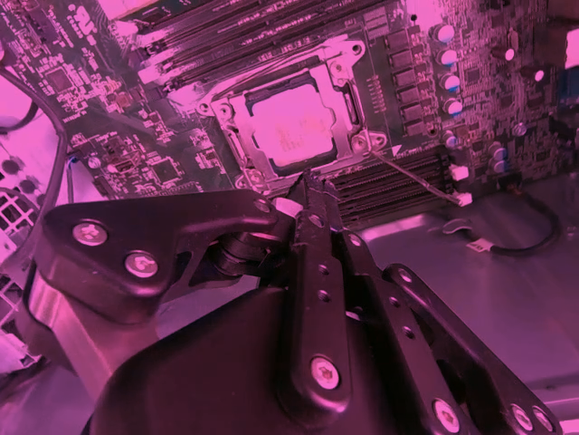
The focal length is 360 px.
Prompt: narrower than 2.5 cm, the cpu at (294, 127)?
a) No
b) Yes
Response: a)

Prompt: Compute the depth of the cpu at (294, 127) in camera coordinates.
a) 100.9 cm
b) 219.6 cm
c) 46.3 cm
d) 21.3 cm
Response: d)

